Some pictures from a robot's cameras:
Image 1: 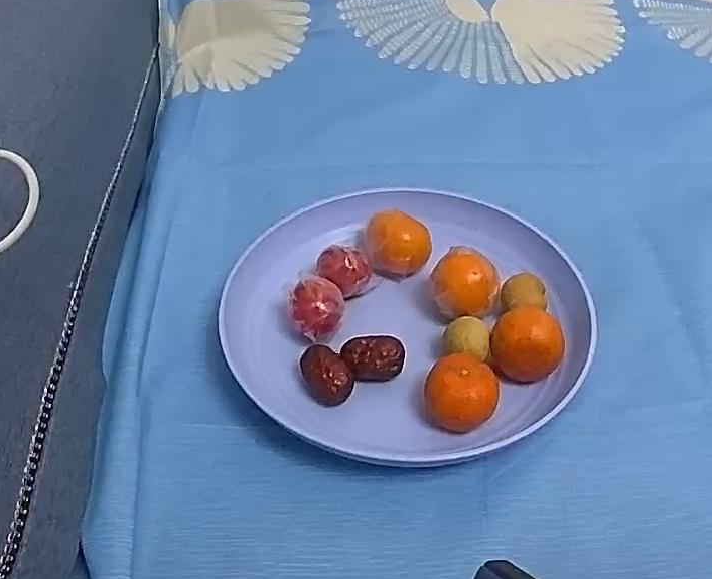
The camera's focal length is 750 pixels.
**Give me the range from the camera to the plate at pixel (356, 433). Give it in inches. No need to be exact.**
14 inches

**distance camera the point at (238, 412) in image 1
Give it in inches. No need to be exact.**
15 inches

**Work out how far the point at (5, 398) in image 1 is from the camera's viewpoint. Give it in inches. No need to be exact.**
12 inches

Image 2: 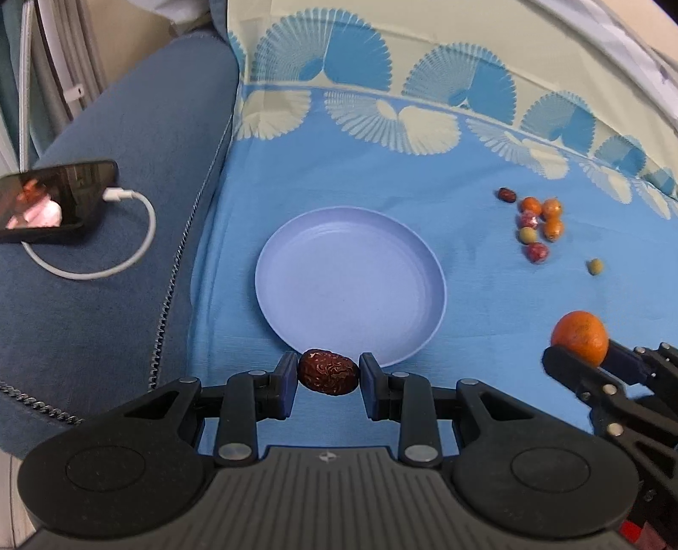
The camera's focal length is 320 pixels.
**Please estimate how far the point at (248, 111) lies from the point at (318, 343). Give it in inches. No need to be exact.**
18 inches

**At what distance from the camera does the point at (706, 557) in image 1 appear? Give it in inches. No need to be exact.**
12 inches

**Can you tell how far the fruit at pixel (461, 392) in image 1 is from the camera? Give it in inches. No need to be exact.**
14 inches

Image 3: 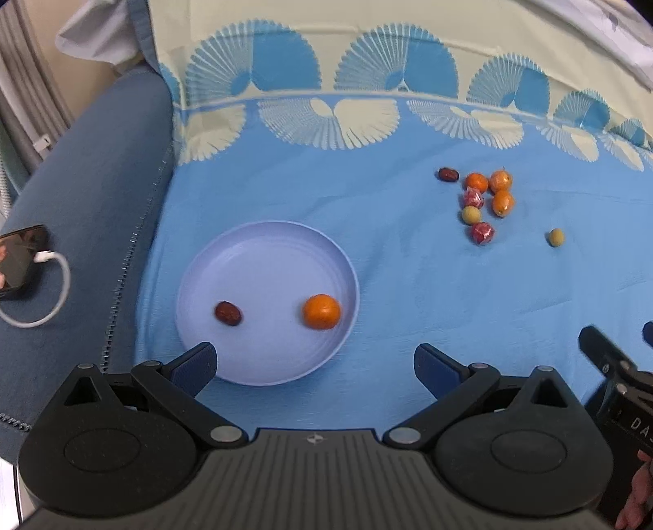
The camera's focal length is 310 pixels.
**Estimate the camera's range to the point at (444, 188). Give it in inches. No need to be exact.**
17 inches

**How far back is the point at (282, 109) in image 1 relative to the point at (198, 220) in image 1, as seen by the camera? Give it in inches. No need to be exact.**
4 inches

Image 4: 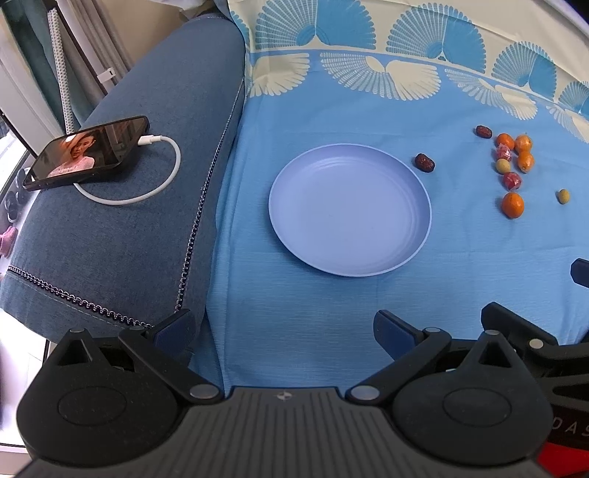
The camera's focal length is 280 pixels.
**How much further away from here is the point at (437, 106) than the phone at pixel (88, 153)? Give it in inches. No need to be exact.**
9 inches

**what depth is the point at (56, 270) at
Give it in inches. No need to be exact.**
6 inches

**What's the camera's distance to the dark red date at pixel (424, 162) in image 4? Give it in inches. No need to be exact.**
14 inches

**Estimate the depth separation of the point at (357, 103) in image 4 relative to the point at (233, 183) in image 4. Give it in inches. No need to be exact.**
3 inches

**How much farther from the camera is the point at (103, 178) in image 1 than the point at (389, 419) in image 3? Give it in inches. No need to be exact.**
8 inches

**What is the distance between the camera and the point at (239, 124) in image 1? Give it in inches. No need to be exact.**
23 inches

